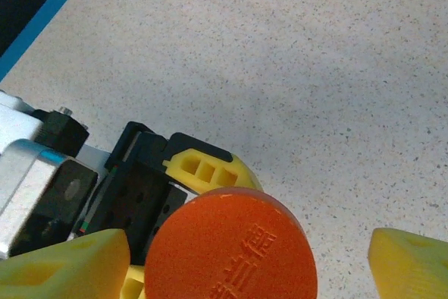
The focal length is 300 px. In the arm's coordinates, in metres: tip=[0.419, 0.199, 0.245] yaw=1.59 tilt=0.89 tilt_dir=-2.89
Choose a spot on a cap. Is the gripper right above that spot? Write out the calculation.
Cap: pixel (231, 252)
Spot straight below the gripper: (248, 243)
Offset right in the image ≈ -0.002 m
Offset up in the image ≈ -0.003 m
Image right, in the arm's axes = (cos(yaw), sin(yaw)) = (cos(1.59), sin(1.59)) = (-0.019, 1.000)
Image up, in the arm's axes = (-sin(yaw), cos(yaw)) = (-1.000, -0.019)
Move = offset right × image right + offset up × image up = -0.002 × (-0.019, 1.000) + (-0.003) × (-1.000, -0.019) = (0.003, -0.002) m
Goal = tip + move = (0.419, 0.199) + (0.003, -0.002) = (0.422, 0.197) m
Length of the move = √(0.003² + (-0.002)²) = 0.004 m
Lined up (within 0.02 m)? 0.004 < 0.02, so yes
